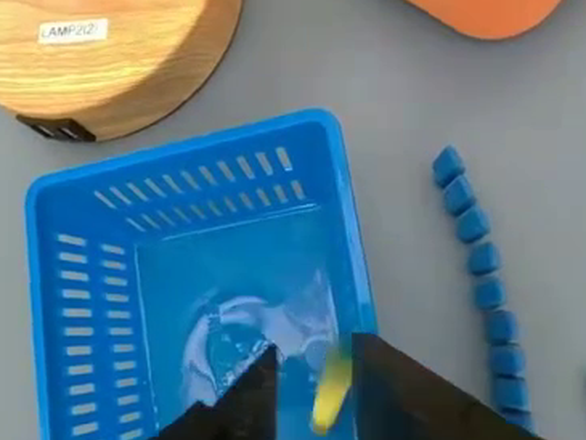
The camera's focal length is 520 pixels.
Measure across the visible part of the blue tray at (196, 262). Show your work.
Real size ≈ 11.1 cm
Edge pixels: (35, 352), (375, 328)
Size in the image = √((375 - 35)² + (352 - 328)²) = 341 px
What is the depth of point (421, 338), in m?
0.200
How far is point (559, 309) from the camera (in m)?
0.190
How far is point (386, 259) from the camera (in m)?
0.207
